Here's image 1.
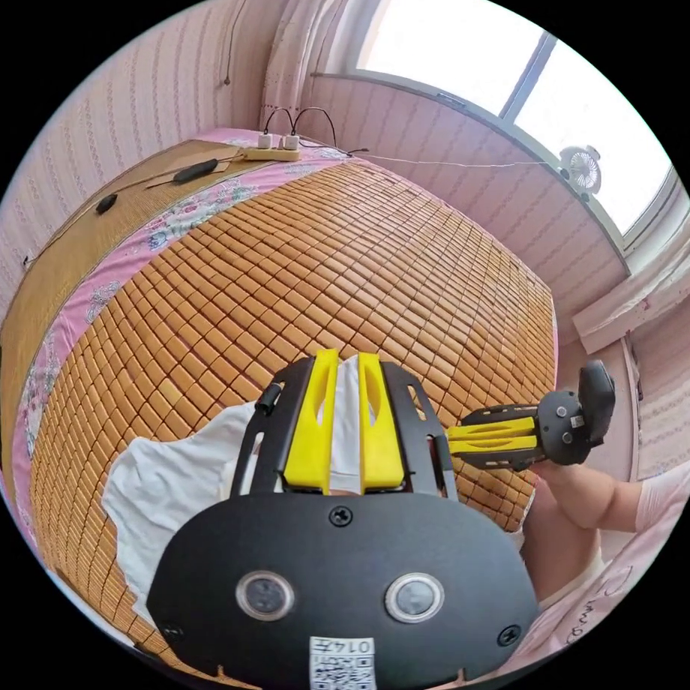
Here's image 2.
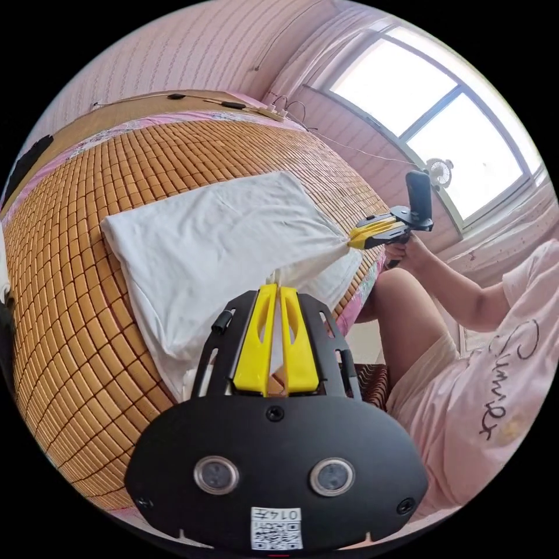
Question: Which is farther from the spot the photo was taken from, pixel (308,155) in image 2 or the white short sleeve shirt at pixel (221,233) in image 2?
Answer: pixel (308,155) in image 2

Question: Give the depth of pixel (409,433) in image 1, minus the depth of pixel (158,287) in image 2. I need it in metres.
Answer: -0.121

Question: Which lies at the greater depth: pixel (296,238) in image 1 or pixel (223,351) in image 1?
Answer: pixel (296,238) in image 1

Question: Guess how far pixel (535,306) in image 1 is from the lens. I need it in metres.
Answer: 0.513

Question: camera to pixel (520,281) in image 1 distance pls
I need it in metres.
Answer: 0.546

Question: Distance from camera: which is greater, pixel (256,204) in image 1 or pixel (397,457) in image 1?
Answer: pixel (256,204) in image 1

